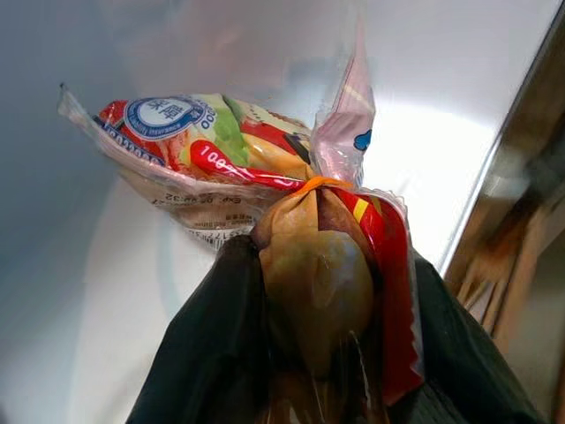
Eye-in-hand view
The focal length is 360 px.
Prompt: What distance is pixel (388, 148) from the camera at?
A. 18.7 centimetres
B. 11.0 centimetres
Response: A. 18.7 centimetres

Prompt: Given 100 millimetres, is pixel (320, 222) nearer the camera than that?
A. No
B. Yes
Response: B. Yes

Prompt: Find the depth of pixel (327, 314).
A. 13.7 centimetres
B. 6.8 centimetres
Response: B. 6.8 centimetres

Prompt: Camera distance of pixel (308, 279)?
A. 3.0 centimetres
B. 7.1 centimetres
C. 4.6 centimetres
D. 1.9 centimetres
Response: B. 7.1 centimetres

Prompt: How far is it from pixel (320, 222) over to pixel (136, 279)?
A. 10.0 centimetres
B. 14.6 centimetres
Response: A. 10.0 centimetres

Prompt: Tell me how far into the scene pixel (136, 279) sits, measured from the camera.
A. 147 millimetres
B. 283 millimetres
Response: A. 147 millimetres

